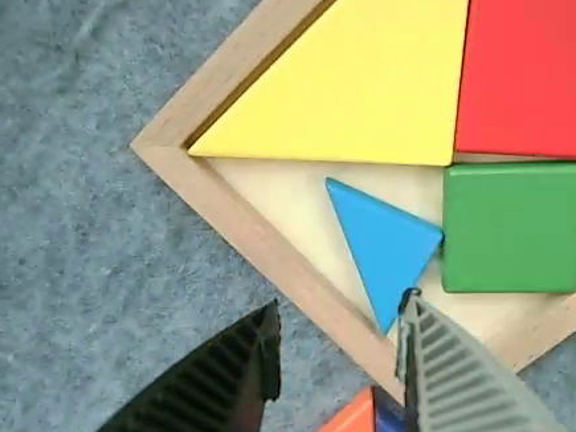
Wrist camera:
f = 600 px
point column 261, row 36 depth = 14.8 centimeters
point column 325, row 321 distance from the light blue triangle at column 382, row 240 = 3.1 centimeters
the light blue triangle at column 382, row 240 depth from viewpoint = 16.0 centimeters
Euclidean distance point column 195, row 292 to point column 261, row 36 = 7.7 centimeters
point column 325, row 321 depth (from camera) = 17.2 centimeters
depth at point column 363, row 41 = 14.5 centimeters
